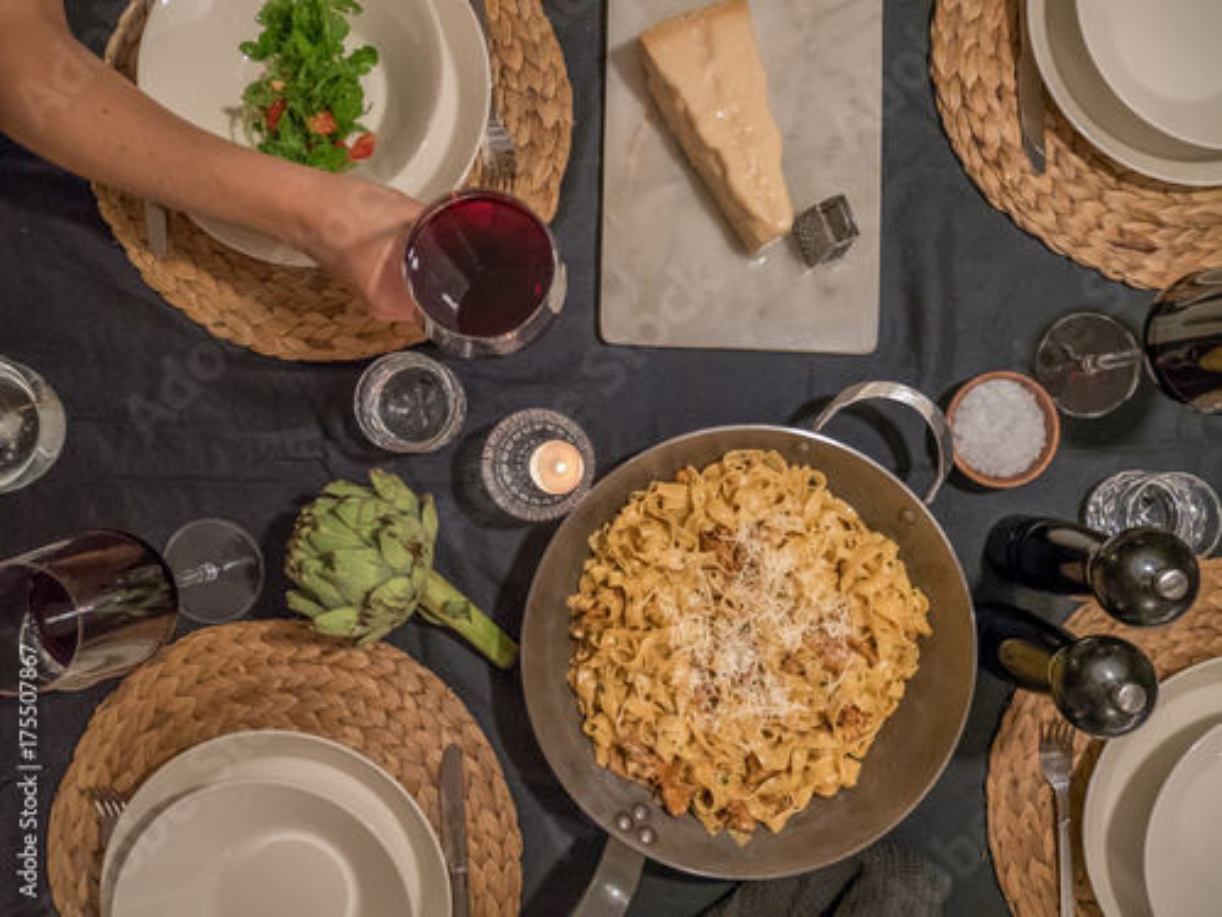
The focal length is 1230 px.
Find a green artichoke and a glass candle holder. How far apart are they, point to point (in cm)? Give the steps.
Green artichoke: at (380, 568), depth: about 73.4 cm
Glass candle holder: at (536, 465), depth: about 83.4 cm
Offset in the image plane: about 10.6 cm
Depth offset = 83.4 - 73.4 = 10.0 cm
Distance = sqrt(offset in the image plane^2 + depth offset^2) = sqrt(10.6^2 + 10.0^2) = 14.6 cm
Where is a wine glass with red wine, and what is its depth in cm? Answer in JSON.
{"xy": [482, 272], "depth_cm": 71.9}
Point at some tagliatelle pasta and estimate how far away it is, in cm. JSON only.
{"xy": [741, 641], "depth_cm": 78.5}
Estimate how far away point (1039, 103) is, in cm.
81.0
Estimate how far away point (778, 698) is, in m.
0.777
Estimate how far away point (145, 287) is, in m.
0.826
